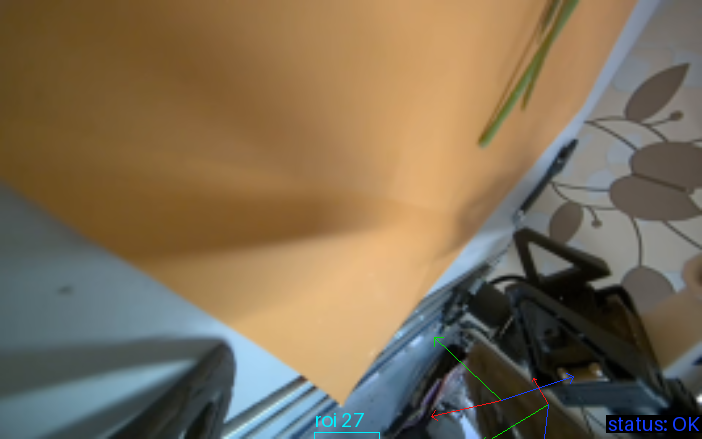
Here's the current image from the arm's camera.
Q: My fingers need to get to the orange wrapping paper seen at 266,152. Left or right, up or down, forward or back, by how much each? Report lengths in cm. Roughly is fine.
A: left: 2, then up: 7, then forward: 1
